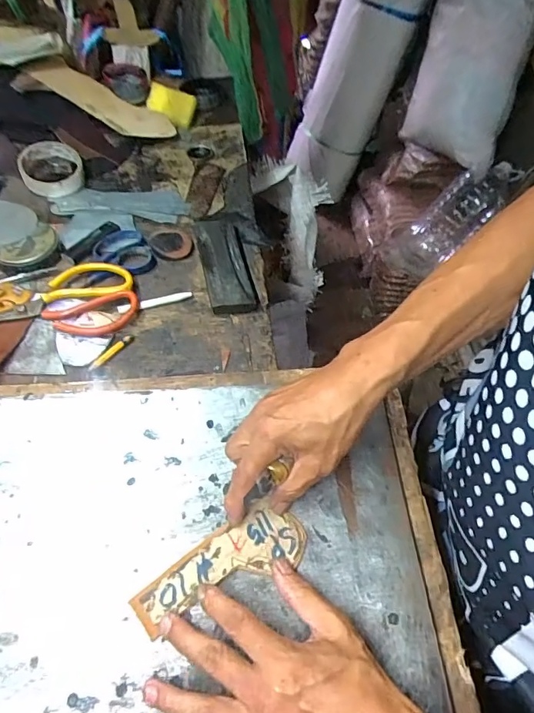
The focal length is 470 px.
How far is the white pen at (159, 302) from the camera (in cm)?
54.7
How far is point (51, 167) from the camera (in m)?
0.667
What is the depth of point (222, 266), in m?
0.579
